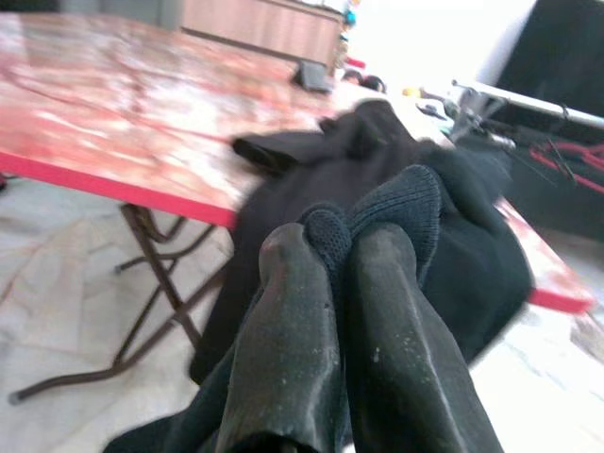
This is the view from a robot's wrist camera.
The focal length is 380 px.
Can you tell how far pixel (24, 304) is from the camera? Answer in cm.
99 cm
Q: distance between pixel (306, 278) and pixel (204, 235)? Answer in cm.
89 cm
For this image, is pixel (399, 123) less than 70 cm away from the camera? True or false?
true
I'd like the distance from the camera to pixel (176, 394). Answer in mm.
893 mm
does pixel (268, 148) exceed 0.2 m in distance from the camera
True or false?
true
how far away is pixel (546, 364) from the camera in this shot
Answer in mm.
1340 mm
